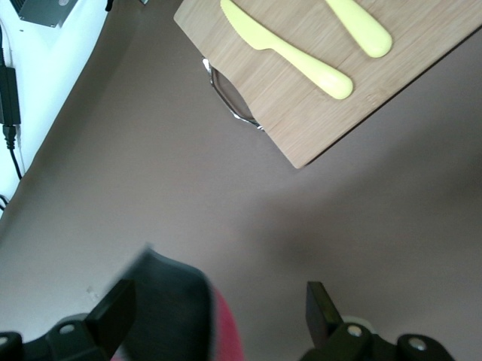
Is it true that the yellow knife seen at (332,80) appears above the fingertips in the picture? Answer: Yes.
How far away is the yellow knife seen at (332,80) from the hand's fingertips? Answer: Roughly 21.7 centimetres.
